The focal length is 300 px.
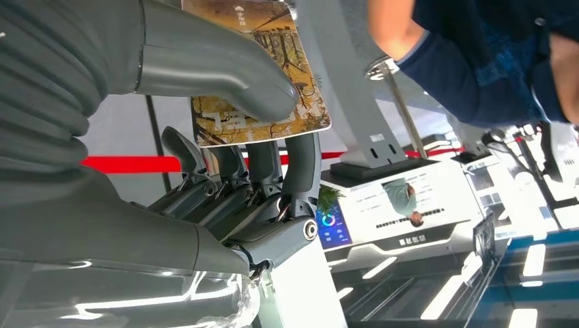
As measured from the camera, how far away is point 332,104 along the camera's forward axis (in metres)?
1.042

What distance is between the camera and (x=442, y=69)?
528 millimetres

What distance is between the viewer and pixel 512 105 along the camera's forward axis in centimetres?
53.5

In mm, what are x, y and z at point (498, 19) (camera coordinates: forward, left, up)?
(536, -386, 273)

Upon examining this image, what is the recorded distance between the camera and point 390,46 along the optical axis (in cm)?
51.2

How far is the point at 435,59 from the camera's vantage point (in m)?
0.523

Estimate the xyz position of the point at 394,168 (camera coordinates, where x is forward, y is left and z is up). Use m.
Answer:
(0.956, -0.344, -0.002)

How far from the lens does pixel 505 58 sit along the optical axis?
0.530 meters

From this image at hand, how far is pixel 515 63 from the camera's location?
0.527 metres

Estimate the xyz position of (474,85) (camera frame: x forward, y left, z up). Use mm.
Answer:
(537, -342, 151)

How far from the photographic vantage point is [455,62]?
0.529 meters

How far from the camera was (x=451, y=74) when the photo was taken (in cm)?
52.9
